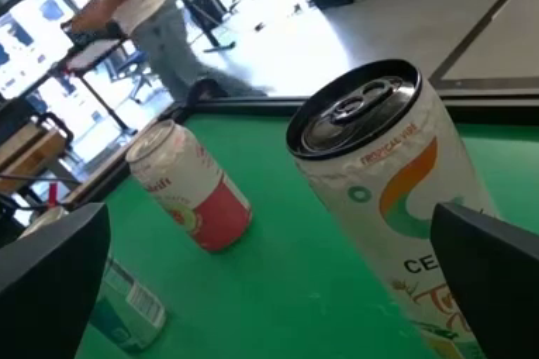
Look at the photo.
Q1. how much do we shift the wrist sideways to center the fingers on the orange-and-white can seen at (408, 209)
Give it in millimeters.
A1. right: 48 mm

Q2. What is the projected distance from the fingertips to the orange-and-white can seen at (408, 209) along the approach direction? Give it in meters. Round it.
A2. 0.05 m

